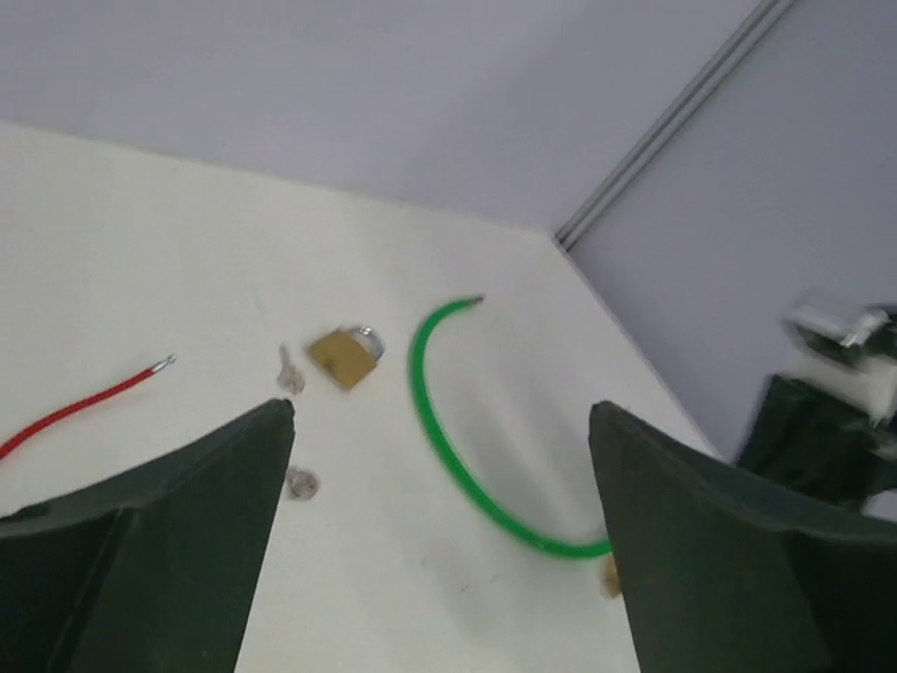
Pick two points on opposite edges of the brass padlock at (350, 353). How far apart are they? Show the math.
True size ≈ 4.7 cm
Opposite edges: (332, 332), (368, 373)
Size in pixels = √((368 − 332)² + (373 − 332)²) = 55 px
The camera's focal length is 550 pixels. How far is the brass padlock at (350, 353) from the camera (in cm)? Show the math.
Distance from the camera = focal length × true size / size in pixels = 550 × 4.7 / 55 = 47.0 cm
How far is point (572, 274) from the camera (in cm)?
89.7
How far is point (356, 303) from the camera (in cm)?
53.2
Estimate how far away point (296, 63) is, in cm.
50.0
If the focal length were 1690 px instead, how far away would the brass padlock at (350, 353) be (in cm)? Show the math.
Distance from the camera = focal length × true size / size in pixels = 1690 × 4.7 / 55 = 144.4 cm
